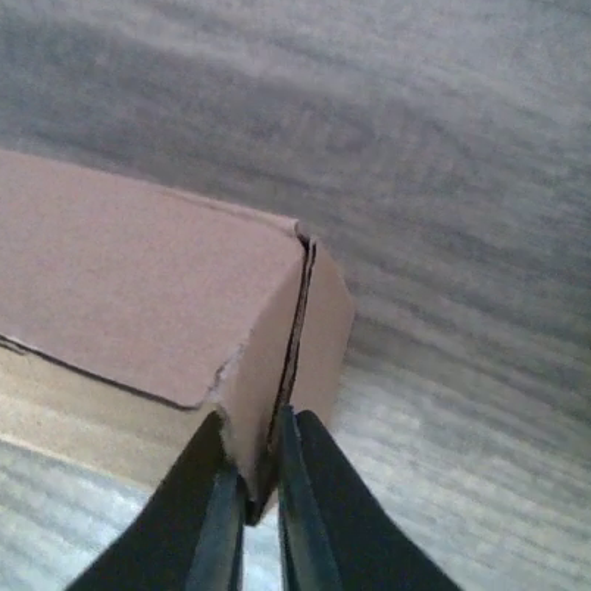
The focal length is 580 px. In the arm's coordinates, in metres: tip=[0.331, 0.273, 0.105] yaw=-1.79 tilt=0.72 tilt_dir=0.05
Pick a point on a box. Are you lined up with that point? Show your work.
Box: pixel (69, 312)
Where the gripper would land if lowered vertically: (261, 445)
Offset right in the picture ≈ -0.031 m
Offset up in the picture ≈ 0.021 m
Picture right, in the arm's axes = (cos(yaw), sin(yaw)) = (cos(-1.79), sin(-1.79)) = (-0.217, -0.976)
Picture up, in the arm's axes = (-sin(yaw), cos(yaw)) = (0.976, -0.217)
Move = offset right * picture right + offset up * picture up = -0.031 * (-0.217, -0.976) + 0.021 * (0.976, -0.217) = (0.027, 0.026) m
New position = tip + move = (0.331, 0.273) + (0.027, 0.026) = (0.358, 0.299) m
Distance to move = sqrt(0.027^2 + 0.026^2) = 0.037 m
Lined up (within 0.02 m)? 0.037 >= 0.02, so no
